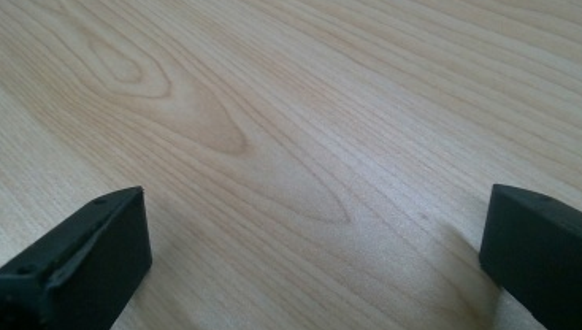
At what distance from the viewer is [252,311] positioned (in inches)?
3.52

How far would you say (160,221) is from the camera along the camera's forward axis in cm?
10.1

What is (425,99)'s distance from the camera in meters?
0.124

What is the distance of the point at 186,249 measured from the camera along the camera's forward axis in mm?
97

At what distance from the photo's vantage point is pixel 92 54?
0.131 m

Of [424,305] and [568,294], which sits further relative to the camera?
[424,305]

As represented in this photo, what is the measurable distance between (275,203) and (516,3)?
0.446ft

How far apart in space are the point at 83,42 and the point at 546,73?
178mm

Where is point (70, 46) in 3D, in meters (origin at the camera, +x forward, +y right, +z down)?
(0.133, -0.087, -0.046)

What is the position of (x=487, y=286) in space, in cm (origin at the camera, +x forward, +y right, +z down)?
(9.4, 5.3, 3.3)

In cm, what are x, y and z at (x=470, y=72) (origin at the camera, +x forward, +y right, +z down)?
(13.0, 6.7, -3.5)

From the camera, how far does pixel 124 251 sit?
7.1 centimetres

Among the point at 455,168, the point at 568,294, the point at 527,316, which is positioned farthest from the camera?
the point at 455,168

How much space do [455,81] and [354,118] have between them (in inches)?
1.66

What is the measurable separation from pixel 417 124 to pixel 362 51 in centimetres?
3.7

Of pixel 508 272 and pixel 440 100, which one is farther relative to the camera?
pixel 440 100

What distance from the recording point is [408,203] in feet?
0.345

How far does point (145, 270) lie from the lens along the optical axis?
0.297 feet

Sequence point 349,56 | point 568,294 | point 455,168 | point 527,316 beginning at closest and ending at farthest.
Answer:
point 568,294, point 527,316, point 455,168, point 349,56

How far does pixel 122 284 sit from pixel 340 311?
5.4 cm

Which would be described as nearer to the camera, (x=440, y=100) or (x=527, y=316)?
(x=527, y=316)

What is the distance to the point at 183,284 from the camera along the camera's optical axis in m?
0.092

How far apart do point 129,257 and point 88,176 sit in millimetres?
48
